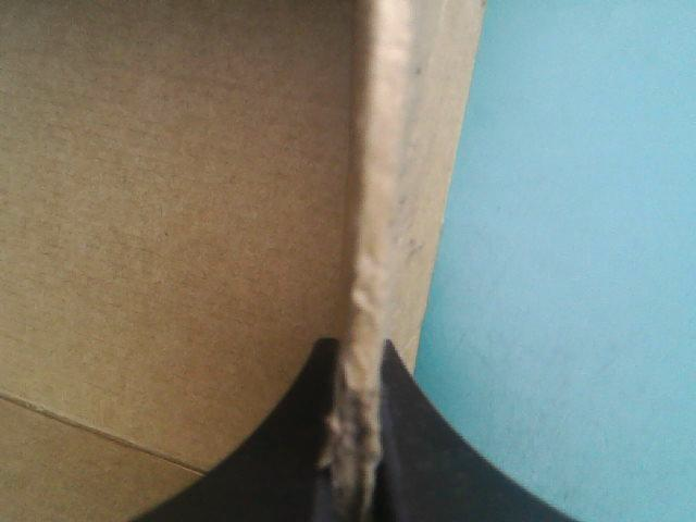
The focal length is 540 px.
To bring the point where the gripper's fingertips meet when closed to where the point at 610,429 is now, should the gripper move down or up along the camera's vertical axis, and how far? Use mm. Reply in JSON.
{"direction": "down", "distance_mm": 83}

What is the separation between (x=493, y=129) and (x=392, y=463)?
332mm

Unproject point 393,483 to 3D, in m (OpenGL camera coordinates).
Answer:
(0.006, -0.031, -0.068)

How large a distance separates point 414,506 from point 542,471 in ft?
0.993

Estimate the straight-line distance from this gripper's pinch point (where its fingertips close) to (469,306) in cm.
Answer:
24.1

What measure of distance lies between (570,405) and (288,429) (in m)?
0.296

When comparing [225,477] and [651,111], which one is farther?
[651,111]

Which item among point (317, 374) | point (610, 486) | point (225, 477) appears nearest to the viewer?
point (225, 477)

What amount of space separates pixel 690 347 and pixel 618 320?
0.042 meters

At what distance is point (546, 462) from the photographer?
0.323 m

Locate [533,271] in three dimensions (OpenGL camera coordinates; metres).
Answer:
(0.121, -0.023, -0.350)

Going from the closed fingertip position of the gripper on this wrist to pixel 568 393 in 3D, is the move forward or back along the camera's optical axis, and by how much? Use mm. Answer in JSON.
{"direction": "forward", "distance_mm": 208}

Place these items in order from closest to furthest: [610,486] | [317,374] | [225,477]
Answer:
[225,477] → [317,374] → [610,486]

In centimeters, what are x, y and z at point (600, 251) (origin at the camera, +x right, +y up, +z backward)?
(16.3, -1.0, -34.7)

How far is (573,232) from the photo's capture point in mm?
352

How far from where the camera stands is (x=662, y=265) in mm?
340

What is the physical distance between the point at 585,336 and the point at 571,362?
19 millimetres

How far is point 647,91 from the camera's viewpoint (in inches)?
14.27

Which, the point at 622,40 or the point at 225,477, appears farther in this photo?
the point at 622,40

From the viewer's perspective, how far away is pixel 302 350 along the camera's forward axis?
202mm

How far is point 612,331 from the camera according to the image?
1.100 ft

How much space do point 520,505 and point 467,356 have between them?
0.951 ft

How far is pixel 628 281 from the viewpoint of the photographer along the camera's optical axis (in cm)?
34.1

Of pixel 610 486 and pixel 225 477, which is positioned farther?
pixel 610 486

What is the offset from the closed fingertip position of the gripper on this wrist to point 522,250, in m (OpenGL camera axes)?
(0.114, 0.022, -0.232)

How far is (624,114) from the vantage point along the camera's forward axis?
14.26 inches

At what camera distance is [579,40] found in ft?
1.229
